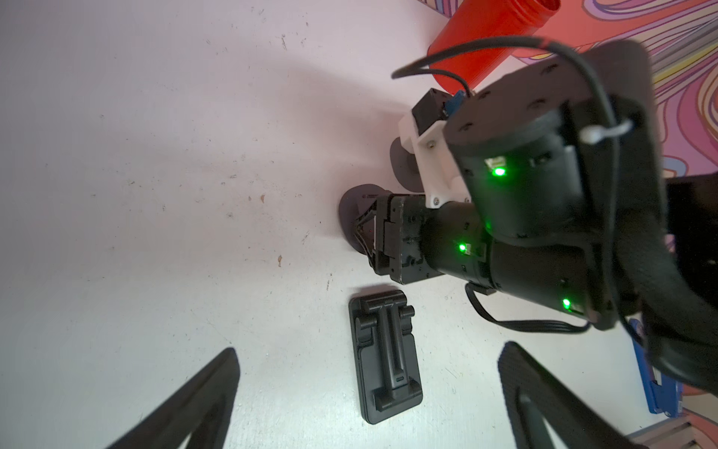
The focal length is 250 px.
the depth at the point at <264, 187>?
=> Maybe 10.5 inches.
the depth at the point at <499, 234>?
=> Maybe 5.5 inches.
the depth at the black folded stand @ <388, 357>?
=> Maybe 10.0 inches.
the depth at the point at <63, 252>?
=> Maybe 7.5 inches.
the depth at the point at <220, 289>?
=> Maybe 9.0 inches.
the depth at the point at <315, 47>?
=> Maybe 13.5 inches.
